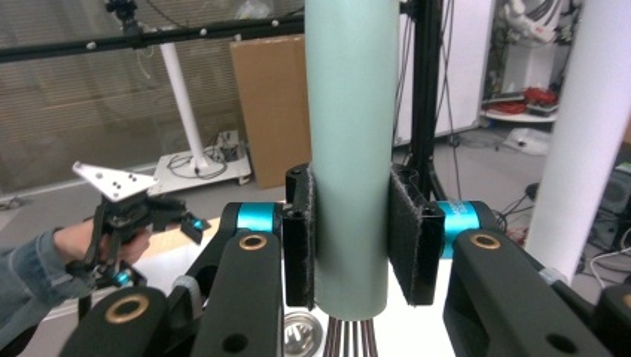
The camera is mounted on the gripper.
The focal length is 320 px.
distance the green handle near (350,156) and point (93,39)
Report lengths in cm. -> Around 121.6 cm
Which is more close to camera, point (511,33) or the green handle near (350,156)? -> The green handle near (350,156)
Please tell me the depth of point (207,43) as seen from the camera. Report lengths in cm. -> Around 230.0 cm
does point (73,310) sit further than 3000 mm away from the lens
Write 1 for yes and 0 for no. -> 0
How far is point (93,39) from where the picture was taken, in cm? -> Around 99.0 cm
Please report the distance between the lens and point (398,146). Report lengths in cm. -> Around 223.4 cm
